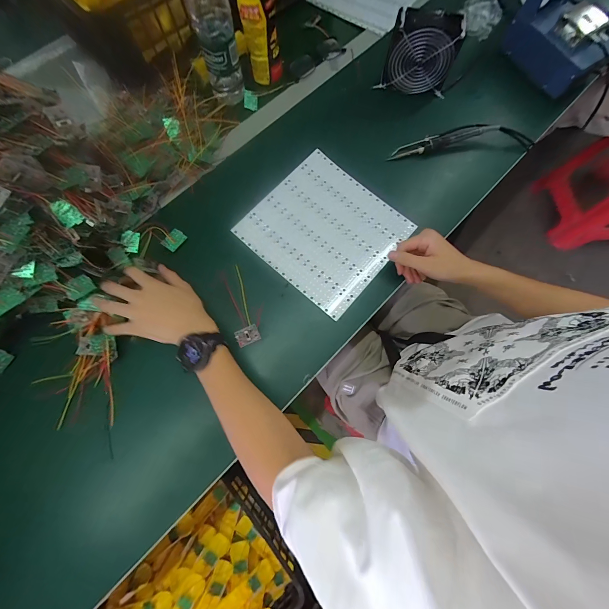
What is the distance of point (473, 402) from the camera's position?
10.21 inches

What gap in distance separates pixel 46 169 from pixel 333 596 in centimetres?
53.2

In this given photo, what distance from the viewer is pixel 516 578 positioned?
12.0 centimetres

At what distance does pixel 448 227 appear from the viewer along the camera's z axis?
2.423ft

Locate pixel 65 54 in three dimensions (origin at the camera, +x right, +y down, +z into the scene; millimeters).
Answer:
(-511, -538, 618)

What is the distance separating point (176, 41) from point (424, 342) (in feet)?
2.462

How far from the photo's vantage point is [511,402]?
9.02 inches

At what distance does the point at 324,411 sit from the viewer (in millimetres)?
1144

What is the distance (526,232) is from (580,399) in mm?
1652

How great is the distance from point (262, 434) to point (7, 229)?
374 mm

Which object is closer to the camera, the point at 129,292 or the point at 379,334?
the point at 129,292

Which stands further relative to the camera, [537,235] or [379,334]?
[537,235]

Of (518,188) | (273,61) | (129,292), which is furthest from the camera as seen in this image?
(518,188)

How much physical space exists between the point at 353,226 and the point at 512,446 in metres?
0.397

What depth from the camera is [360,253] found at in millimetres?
496

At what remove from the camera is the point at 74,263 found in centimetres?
46.0

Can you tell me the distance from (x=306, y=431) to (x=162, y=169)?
3.215 ft

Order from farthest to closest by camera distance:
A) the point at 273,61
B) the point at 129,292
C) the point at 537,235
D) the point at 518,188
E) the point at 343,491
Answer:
the point at 537,235 > the point at 518,188 > the point at 273,61 > the point at 129,292 > the point at 343,491

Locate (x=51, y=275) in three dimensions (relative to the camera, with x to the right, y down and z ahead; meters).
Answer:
(-0.346, -0.040, 0.408)

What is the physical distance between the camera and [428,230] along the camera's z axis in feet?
1.433

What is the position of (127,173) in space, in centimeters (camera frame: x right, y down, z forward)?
(-29.8, -22.2, 48.9)

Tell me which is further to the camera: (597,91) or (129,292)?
(597,91)

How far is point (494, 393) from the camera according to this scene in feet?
0.849
